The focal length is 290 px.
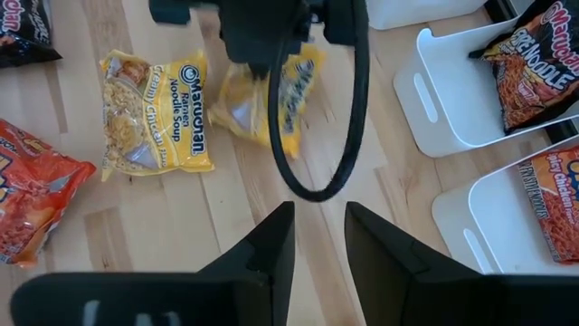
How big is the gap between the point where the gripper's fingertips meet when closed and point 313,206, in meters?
0.23

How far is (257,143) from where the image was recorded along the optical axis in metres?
0.35

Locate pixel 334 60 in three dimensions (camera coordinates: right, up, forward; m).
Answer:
(0.051, 0.135, 0.387)

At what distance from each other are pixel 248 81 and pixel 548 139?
403 millimetres

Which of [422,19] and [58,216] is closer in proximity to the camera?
[58,216]

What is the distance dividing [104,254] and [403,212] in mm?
338

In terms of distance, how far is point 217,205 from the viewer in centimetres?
33.4

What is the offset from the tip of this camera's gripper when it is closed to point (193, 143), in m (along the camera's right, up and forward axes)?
(-0.120, 0.040, 0.207)

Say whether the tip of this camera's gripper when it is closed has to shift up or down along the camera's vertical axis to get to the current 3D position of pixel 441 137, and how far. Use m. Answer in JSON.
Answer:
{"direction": "up", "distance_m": 0.046}

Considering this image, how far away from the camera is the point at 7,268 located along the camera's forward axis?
0.31m

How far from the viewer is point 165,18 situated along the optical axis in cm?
24.8

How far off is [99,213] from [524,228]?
0.49 metres

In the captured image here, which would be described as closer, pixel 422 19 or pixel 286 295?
pixel 286 295

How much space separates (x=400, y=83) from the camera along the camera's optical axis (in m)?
0.37

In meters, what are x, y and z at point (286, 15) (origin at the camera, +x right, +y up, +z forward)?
(-0.006, 0.101, 0.201)

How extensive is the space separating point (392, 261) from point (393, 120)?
0.33 metres

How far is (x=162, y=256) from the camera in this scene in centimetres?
31.7

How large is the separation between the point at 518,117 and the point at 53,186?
20.51 inches

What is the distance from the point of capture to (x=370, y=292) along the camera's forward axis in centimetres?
8.0

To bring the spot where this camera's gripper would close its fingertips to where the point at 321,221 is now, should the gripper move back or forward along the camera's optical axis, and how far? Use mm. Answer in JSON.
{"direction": "forward", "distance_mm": 229}

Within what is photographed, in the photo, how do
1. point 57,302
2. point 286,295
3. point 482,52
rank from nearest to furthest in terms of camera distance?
point 57,302
point 286,295
point 482,52

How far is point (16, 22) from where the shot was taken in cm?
31.6

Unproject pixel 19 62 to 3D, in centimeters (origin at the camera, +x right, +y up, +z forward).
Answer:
(-31.6, 11.5, 33.4)

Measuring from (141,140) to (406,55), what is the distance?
347 millimetres

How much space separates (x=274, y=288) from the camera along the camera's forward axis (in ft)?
0.21

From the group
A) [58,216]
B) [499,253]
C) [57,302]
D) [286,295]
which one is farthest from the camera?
[499,253]

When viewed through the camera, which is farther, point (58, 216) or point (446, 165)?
point (446, 165)
